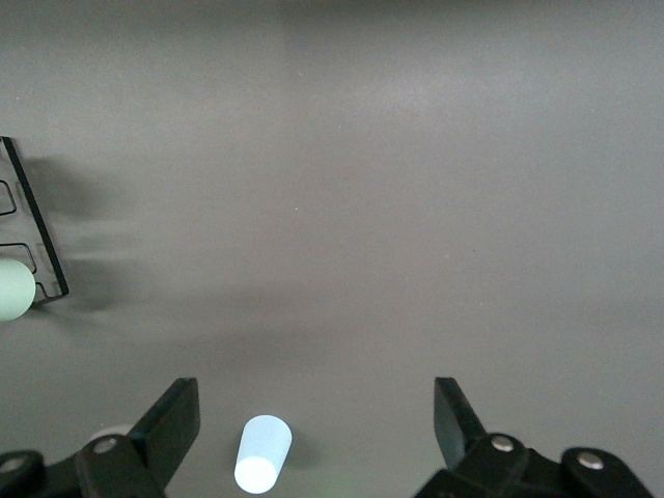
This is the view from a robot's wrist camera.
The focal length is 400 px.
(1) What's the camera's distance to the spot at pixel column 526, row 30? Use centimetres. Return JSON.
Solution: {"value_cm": 49}
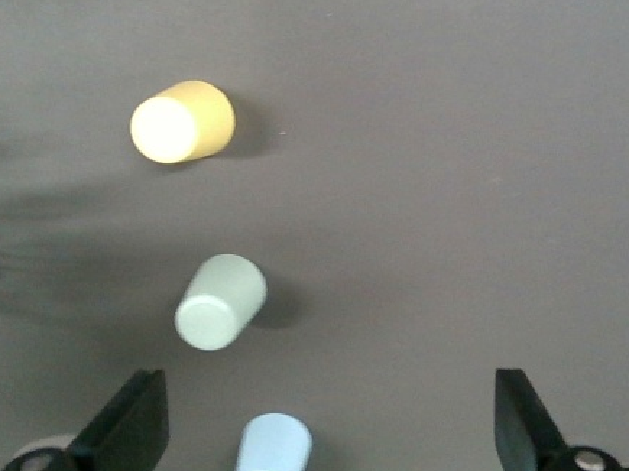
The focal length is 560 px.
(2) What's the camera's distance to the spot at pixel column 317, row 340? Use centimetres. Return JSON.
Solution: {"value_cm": 62}
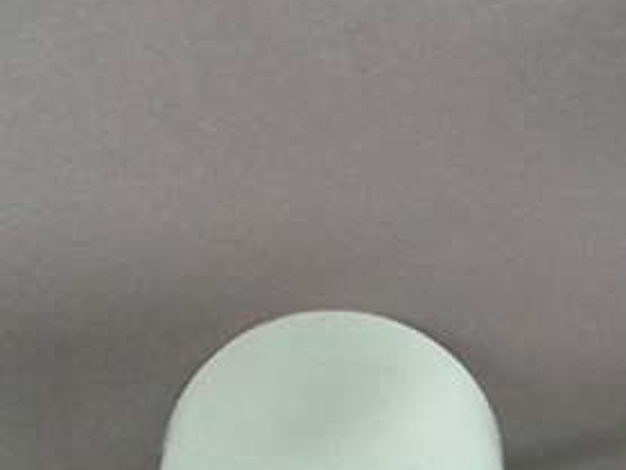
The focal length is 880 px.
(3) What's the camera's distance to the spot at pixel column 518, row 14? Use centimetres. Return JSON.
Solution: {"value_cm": 17}
